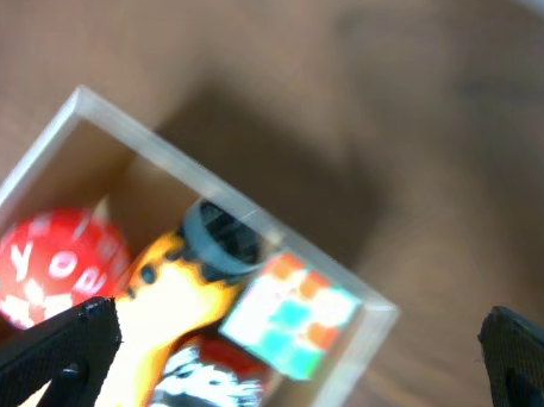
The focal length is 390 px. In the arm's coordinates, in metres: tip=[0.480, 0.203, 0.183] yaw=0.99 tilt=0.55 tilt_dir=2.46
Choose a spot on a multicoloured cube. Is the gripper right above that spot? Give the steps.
Multicoloured cube: pixel (288, 319)
Going straight down, the gripper lands at: (282, 277)
Error right in the image ≈ 0.005 m
Error up in the image ≈ -0.023 m
Image right, in the arm's axes = (cos(yaw), sin(yaw)) = (cos(0.99), sin(0.99)) = (0.549, 0.836)
Image up, in the arm's axes = (-sin(yaw), cos(yaw)) = (-0.836, 0.549)
Move = error right * image right + error up * image up = 0.005 * (0.549, 0.836) + (-0.023) * (-0.836, 0.549) = (0.022, -0.008) m
Target = tip + move = (0.480, 0.203) + (0.022, -0.008) = (0.502, 0.195) m
Distance to move = sqrt(0.022^2 + (-0.008)^2) = 0.023 m
Lined up (within 0.02 m)? 0.023 >= 0.02, so no
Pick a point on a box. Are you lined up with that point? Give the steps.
Box: pixel (98, 161)
Going straight down, the gripper lands at: (282, 277)
Error right in the image ≈ -0.113 m
Error up in the image ≈ 0.069 m
Image right, in the arm's axes = (cos(yaw), sin(yaw)) = (cos(0.99), sin(0.99)) = (0.549, 0.836)
Image up, in the arm's axes = (-sin(yaw), cos(yaw)) = (-0.836, 0.549)
Move = error right * image right + error up * image up = -0.113 * (0.549, 0.836) + 0.069 * (-0.836, 0.549) = (-0.120, -0.057) m
Target = tip + move = (0.480, 0.203) + (-0.120, -0.057) = (0.360, 0.146) m
Distance to move = sqrt((-0.120)^2 + (-0.057)^2) = 0.133 m
Lined up (within 0.02 m)? 0.133 >= 0.02, so no
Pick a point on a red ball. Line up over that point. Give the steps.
Red ball: pixel (60, 260)
Going straight down, the gripper lands at: (282, 277)
Error right in the image ≈ -0.106 m
Error up in the image ≈ 0.012 m
Image right, in the arm's axes = (cos(yaw), sin(yaw)) = (cos(0.99), sin(0.99)) = (0.549, 0.836)
Image up, in the arm's axes = (-sin(yaw), cos(yaw)) = (-0.836, 0.549)
Move = error right * image right + error up * image up = -0.106 * (0.549, 0.836) + 0.012 * (-0.836, 0.549) = (-0.068, -0.082) m
Target = tip + move = (0.480, 0.203) + (-0.068, -0.082) = (0.412, 0.121) m
Distance to move = sqrt((-0.068)^2 + (-0.082)^2) = 0.107 m
Already lined up (within 0.02 m)? 0.107 >= 0.02, so no
